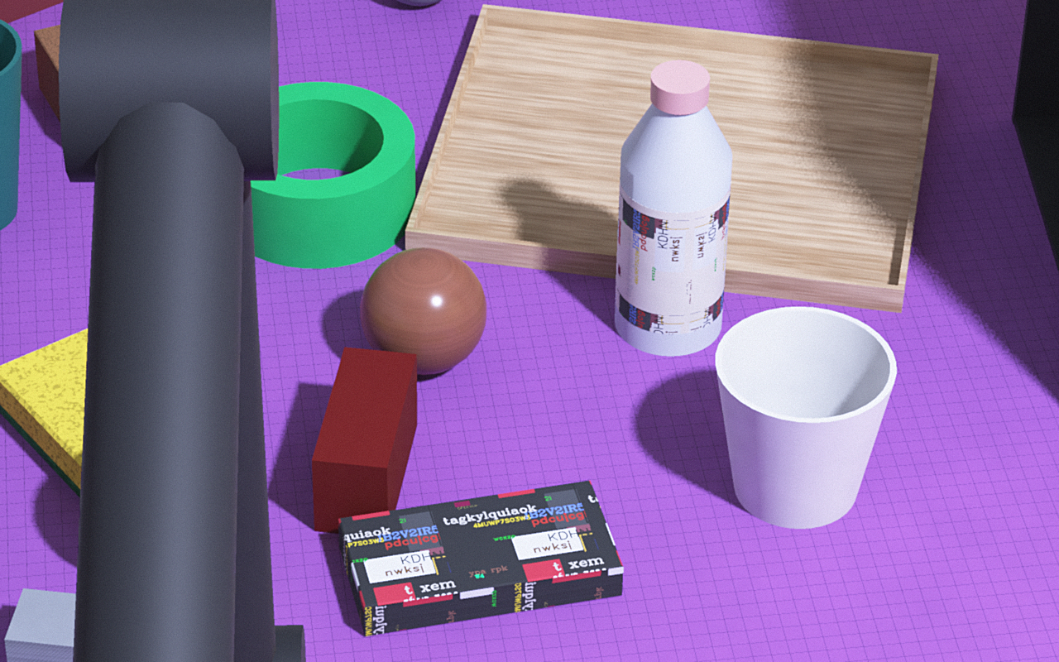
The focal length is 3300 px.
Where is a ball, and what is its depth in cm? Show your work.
Position in the image: (424, 308)
Opposite edges: (369, 278), (480, 338)
Apparent size = √((480 − 369)² + (338 − 278)²) = 126 px
Real size ≈ 6.6 cm
Distance from the camera = focal length × real size / apparent size = 3300 × 6.6 / 126 = 172.9 cm
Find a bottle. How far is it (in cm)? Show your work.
Position in the image: (673, 218)
Opposite edges: (619, 205), (728, 210)
Apparent size = √((728 − 619)² + (210 − 205)²) = 109 px
Real size ≈ 5.7 cm
Distance from the camera = focal length × real size / apparent size = 3300 × 5.7 / 109 = 172.6 cm
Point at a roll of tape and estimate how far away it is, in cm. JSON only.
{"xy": [341, 203], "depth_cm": 179.1}
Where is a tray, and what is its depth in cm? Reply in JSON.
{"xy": [775, 112], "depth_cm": 193.0}
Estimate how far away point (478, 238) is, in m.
1.812
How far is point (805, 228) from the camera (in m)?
1.844
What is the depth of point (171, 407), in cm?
105.7
